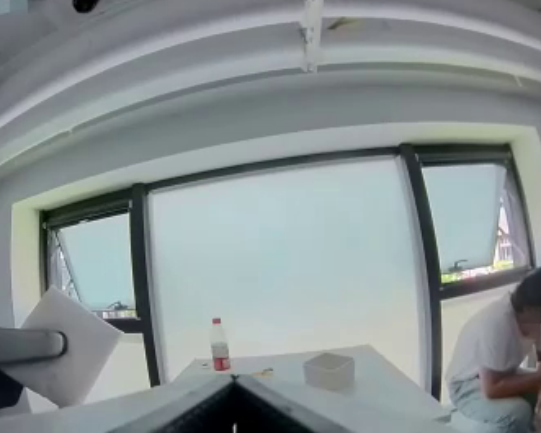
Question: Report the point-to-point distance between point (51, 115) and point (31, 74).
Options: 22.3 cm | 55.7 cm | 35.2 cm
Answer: 22.3 cm

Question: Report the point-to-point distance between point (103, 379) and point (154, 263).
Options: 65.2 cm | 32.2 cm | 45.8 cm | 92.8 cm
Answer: 92.8 cm

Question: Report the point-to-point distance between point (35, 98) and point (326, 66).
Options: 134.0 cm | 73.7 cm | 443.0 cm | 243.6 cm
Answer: 134.0 cm

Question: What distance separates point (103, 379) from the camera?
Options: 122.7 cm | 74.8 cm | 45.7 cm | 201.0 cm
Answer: 122.7 cm

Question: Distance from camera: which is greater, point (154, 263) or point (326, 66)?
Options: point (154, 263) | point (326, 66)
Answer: point (154, 263)

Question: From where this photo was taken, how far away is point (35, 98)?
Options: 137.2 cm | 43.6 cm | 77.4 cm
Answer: 77.4 cm

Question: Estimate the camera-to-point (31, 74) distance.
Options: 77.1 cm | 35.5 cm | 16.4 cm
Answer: 77.1 cm

